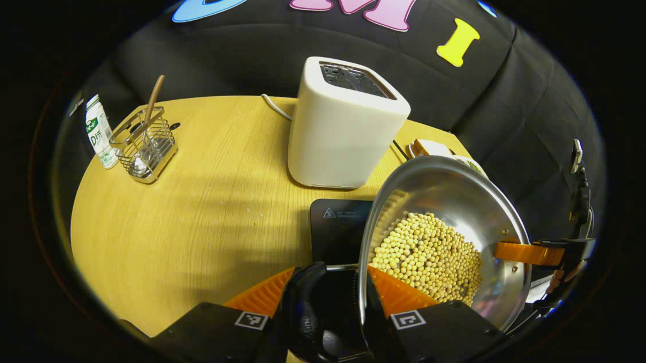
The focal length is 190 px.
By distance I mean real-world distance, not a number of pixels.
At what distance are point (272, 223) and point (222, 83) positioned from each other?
0.534 m

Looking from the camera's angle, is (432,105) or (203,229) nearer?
(203,229)

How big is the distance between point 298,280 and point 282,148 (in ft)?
0.875

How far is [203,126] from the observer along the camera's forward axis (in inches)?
12.76

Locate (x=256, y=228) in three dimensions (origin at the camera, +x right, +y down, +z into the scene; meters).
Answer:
(-0.085, 0.067, 0.220)

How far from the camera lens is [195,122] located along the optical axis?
329 millimetres

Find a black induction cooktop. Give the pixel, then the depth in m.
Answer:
[339, 231], 0.185 m

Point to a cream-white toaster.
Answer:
(342, 127)

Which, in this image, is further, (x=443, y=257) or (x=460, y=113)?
(x=460, y=113)

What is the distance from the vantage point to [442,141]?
46.9 centimetres

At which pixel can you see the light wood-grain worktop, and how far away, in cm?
(192, 219), 20.2 cm

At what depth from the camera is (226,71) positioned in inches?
16.26

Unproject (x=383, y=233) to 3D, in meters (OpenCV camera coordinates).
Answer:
(0.062, 0.060, 0.179)

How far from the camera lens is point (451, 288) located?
5.52 inches

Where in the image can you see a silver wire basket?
[144, 147]

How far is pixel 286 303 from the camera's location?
0.081 m

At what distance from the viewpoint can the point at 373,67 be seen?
0.471 metres

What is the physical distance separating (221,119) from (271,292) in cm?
40.1

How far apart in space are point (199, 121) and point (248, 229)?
313 mm

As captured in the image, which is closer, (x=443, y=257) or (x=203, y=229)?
(x=443, y=257)

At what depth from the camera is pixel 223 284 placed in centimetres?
15.9
